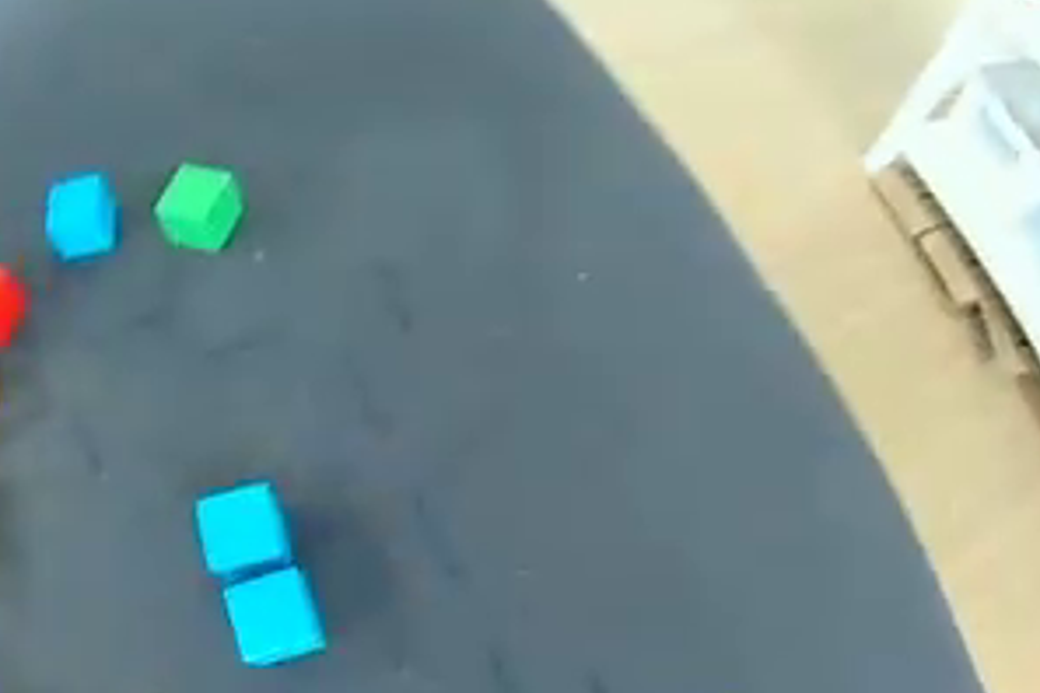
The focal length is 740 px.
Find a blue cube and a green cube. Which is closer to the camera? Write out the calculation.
Blue cube: pixel (271, 610), depth ≈ 27.2 cm
Green cube: pixel (201, 208), depth ≈ 33.4 cm
Comparison: 27.2 < 33.4
Closer: blue cube
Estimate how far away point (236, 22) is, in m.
0.418
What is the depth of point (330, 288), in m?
0.354
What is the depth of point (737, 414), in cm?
34.3
